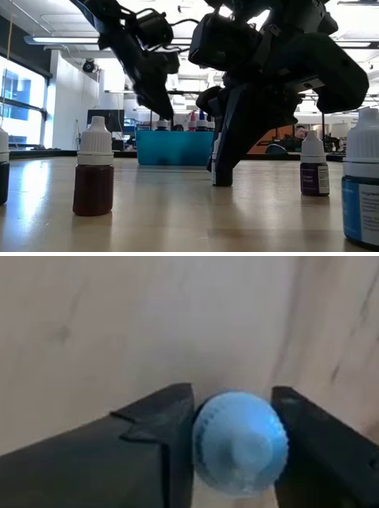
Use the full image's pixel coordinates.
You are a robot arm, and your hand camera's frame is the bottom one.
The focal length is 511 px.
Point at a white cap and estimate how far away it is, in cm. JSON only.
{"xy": [237, 439], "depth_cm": 8.5}
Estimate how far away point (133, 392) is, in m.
0.12
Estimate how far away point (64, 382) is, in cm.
12.3
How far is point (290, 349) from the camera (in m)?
0.12
